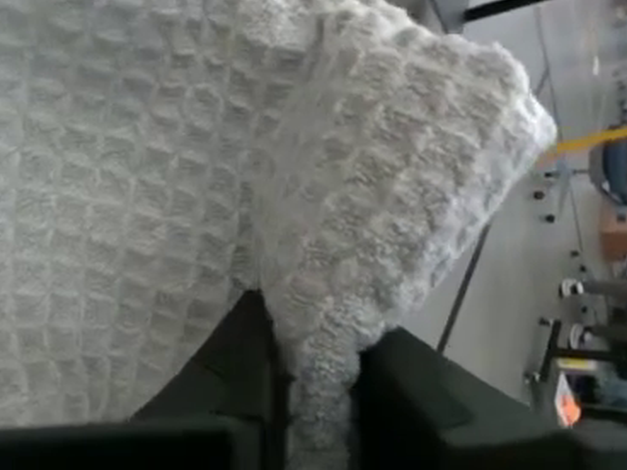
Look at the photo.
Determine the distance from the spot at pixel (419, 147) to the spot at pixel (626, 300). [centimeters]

Approximately 453.0 centimeters.

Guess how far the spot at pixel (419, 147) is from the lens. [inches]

Approximately 3.5 inches.

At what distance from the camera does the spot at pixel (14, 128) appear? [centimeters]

Approximately 11.8 centimeters.

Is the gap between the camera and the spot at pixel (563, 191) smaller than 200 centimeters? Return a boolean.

False

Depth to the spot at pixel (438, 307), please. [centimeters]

Approximately 249.6 centimeters.

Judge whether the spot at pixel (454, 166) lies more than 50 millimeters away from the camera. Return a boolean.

True

